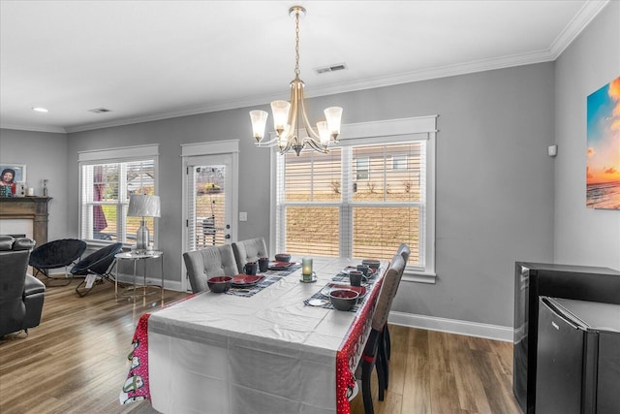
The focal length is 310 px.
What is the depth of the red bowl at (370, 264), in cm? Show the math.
Edge pixels: (363, 259), (378, 268)
True size ≈ 15.4 cm
Size in pixels = √((378 − 363)² + (268 − 259)²) = 17 px
Depth = focal length × true size / size in pixels = 310 × 15.4 / 17 = 280.8 cm
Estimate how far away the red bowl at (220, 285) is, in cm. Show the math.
Edge pixels: (207, 284), (231, 284)
True size ≈ 15.2 cm
Size in pixels = 231 − 207 = 24 px
Depth = focal length × true size / size in pixels = 310 × 15.2 / 24 = 196.3 cm
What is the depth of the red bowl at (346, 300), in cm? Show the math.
Edge pixels: (329, 296), (359, 296)
True size ≈ 15.9 cm
Size in pixels = 359 − 329 = 30 px
Depth = focal length × true size / size in pixels = 310 × 15.9 / 30 = 164.3 cm
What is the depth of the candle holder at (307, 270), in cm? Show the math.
Edge pixels: (307, 257), (307, 282)
True size ≈ 18.2 cm
Size in pixels = 282 − 257 = 25 px
Depth = focal length × true size / size in pixels = 310 × 18.2 / 25 = 225.7 cm
